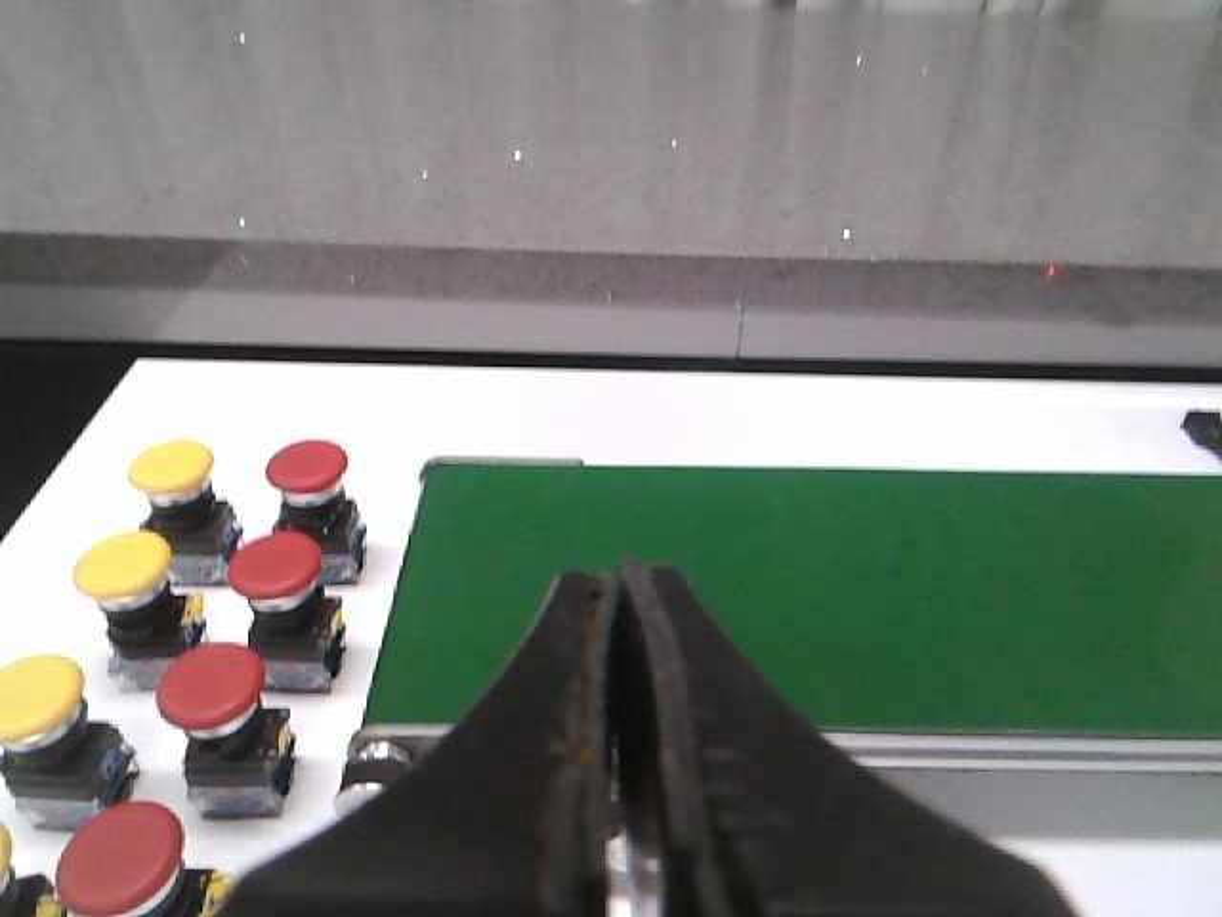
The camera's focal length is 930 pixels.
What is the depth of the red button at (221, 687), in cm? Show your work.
Actual size ≈ 3.8 cm
Opposite edges: (157, 687), (262, 687)
Size in pixels = 262 − 157 = 105 px
Depth = focal length × actual size ÷ size in pixels = 930 × 3.8 ÷ 105 = 33.7 cm
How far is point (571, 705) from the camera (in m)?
0.083
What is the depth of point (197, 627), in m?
0.435
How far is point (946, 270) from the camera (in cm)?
59.4
